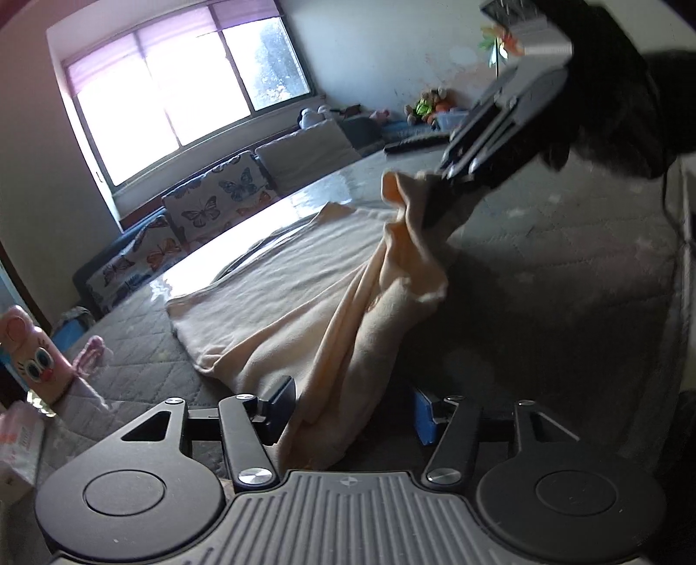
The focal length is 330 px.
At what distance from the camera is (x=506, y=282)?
0.224 meters

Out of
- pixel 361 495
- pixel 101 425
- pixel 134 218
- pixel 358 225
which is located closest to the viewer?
pixel 361 495

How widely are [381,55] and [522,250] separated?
2.452 m

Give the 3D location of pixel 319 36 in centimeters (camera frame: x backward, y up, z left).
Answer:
(-213.5, 238.9, 28.1)

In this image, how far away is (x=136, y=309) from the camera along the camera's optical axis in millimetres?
463

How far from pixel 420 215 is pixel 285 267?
0.722 ft

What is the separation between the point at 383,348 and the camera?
0.152m

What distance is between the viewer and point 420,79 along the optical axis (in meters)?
1.804

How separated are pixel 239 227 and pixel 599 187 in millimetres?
628

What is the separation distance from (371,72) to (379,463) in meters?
2.711

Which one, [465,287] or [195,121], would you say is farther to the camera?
[195,121]

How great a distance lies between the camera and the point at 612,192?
276mm

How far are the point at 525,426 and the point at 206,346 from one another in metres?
0.277

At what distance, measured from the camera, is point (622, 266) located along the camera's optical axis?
186 millimetres

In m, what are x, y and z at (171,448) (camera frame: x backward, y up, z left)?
(-0.064, -0.035, 0.044)

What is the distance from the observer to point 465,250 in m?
0.277

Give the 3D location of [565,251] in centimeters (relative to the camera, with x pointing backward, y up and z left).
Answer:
(-22.6, 4.4, -18.0)

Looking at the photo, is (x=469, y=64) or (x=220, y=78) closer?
(x=469, y=64)

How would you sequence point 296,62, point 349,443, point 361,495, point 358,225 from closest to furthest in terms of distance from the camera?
1. point 361,495
2. point 349,443
3. point 358,225
4. point 296,62

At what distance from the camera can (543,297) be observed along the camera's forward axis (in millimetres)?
197

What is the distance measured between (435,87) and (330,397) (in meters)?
2.269

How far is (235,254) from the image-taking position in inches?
19.18

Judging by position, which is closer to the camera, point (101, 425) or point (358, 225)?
point (101, 425)
